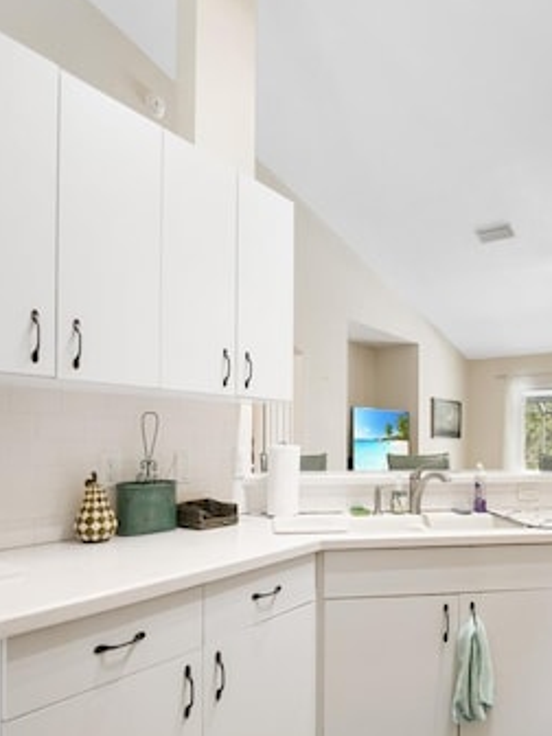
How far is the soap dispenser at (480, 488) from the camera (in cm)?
246.9
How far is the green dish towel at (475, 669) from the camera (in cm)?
175.7
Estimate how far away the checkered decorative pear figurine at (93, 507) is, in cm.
168.3
